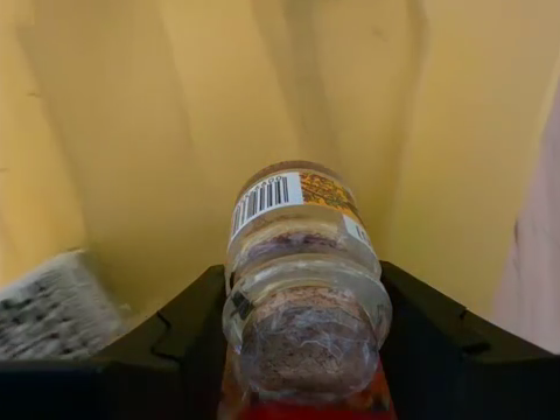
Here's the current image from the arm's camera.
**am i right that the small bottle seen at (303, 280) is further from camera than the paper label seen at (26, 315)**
no

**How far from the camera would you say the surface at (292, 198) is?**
around 3.8 in

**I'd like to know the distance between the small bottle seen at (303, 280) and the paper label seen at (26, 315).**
around 3.5 in

